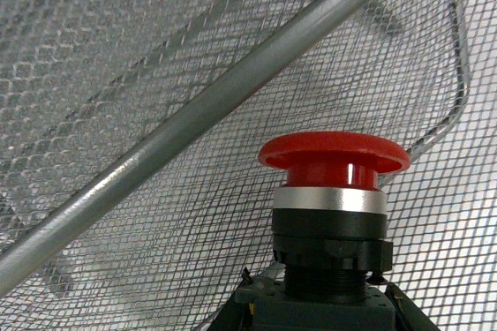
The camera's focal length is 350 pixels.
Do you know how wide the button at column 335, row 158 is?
0.012 metres
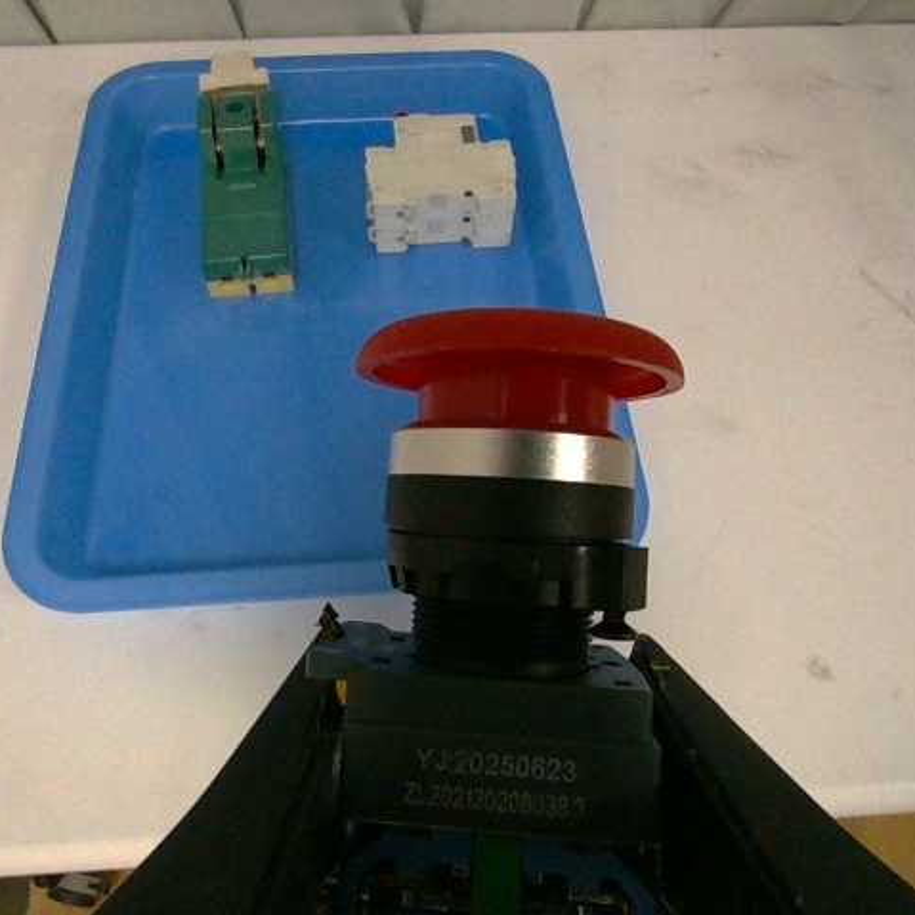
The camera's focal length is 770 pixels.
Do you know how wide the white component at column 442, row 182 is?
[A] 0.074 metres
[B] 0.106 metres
[A]
